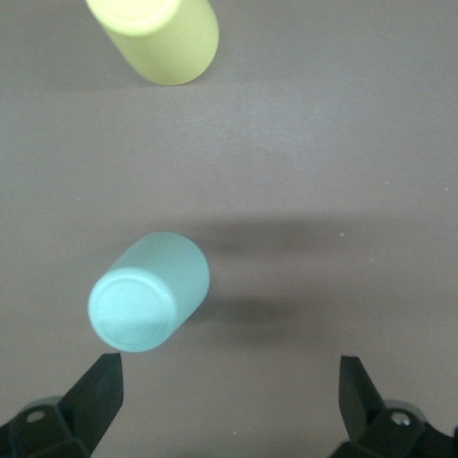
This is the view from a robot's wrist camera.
### To get to the yellow cup @ (166, 38), does the light blue cup @ (156, 285) need to travel up or down in the frame?
Up.

### gripper close to the light blue cup @ (156, 285): should it move right or left to line up?
Left.

### Horizontally, is the yellow cup @ (166, 38) to the left or right of the gripper in the frame?
Left.

### Would the gripper's fingertips stop short of the yellow cup @ (166, 38) on a forward move of 3 centimeters? (Y/N)
Y.

